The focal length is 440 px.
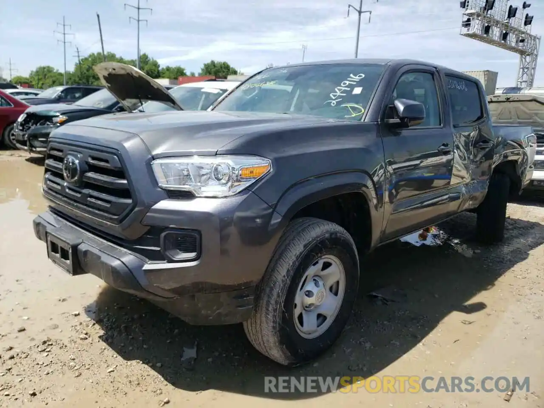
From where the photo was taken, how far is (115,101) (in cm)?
938

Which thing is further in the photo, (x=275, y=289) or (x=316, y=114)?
(x=316, y=114)

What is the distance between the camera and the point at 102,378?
2.45 meters

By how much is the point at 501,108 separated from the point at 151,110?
6247 mm

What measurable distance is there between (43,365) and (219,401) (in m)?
1.06

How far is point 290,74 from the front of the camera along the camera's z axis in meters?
3.77

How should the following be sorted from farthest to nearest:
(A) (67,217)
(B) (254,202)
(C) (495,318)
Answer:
1. (C) (495,318)
2. (A) (67,217)
3. (B) (254,202)

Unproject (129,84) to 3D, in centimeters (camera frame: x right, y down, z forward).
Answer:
(-160, -133, 496)

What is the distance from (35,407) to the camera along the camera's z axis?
221 centimetres

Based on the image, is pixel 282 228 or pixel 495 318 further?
pixel 495 318

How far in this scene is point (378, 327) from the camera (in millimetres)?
3174

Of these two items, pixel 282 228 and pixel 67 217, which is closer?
pixel 282 228

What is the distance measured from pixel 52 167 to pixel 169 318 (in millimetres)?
1288

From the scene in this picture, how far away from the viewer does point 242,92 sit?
13.0 feet

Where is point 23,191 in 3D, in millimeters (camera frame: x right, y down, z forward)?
(-3712, -193, 6613)

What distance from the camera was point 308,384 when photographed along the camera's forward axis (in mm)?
2521

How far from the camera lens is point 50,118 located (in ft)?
27.7

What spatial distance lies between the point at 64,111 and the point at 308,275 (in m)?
7.55

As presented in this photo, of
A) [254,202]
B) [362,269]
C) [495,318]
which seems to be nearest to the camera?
[254,202]

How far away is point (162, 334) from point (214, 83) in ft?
20.7

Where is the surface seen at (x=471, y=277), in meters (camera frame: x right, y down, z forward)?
(1.92, 0.71, 4.25)

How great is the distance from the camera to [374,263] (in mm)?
4480

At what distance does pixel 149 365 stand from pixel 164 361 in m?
0.09
